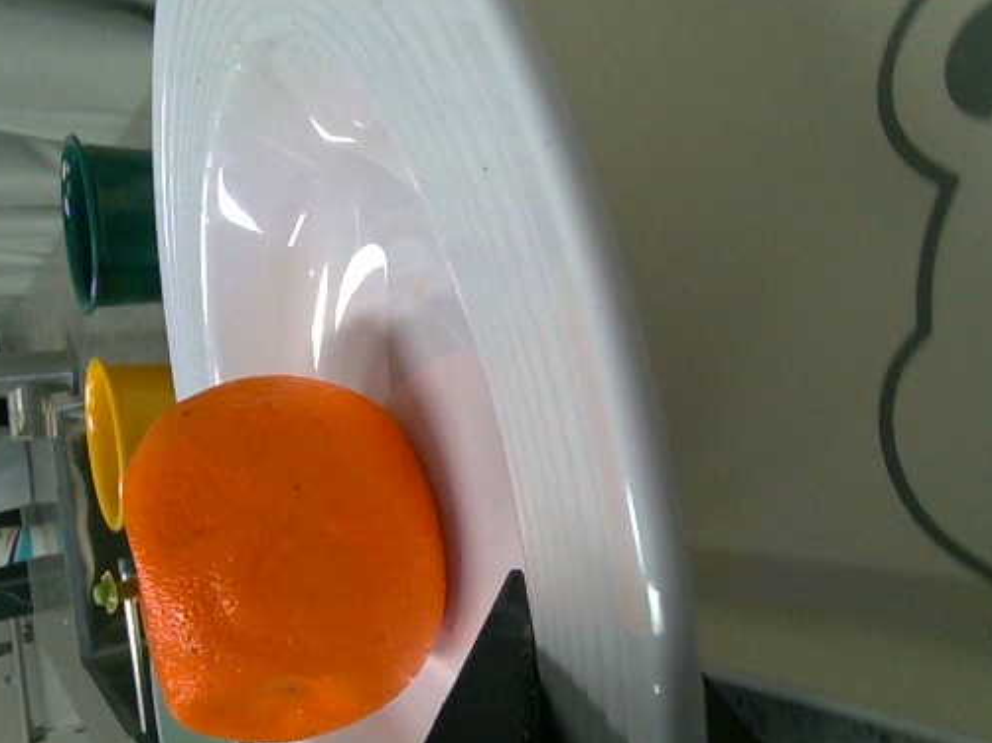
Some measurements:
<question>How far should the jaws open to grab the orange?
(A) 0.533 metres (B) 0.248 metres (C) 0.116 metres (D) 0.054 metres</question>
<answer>D</answer>
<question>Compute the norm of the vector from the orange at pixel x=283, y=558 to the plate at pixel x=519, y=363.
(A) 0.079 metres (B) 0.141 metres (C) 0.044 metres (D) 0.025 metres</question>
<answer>A</answer>
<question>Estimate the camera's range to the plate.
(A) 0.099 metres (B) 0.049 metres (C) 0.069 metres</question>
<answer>C</answer>
